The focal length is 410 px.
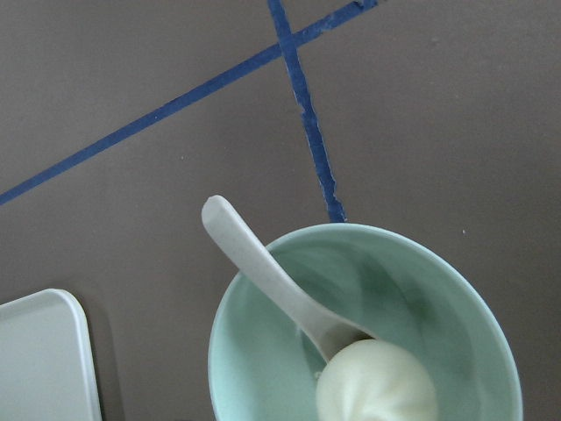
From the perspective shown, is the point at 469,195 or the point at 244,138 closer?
the point at 469,195

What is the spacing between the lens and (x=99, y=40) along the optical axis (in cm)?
33.9

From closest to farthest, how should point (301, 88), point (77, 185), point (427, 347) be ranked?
point (427, 347)
point (301, 88)
point (77, 185)

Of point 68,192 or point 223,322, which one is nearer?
point 223,322

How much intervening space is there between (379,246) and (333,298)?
46 mm

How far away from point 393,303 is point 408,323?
1.2 cm

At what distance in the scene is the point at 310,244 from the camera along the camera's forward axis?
0.647ft

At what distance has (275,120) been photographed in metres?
0.261

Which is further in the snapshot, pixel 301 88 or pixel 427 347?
pixel 301 88

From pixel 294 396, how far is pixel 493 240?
0.132 m

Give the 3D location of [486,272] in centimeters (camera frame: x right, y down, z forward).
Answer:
(10.3, 3.2, 20.4)

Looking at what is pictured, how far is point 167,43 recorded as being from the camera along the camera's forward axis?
305 millimetres

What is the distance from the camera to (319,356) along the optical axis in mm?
226

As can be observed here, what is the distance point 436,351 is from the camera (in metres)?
0.200

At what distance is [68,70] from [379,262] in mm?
317

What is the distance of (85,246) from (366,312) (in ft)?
0.775

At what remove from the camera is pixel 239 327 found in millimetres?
211

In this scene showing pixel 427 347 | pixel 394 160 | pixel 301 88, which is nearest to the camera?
pixel 427 347

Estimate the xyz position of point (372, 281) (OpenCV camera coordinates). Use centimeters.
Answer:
(4.7, 3.7, 20.8)

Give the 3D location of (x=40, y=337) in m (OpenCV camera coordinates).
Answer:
(-0.204, 0.109, 0.343)

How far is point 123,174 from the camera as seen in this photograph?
317 mm

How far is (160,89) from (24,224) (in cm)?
18.7

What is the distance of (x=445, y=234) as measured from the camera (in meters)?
0.213
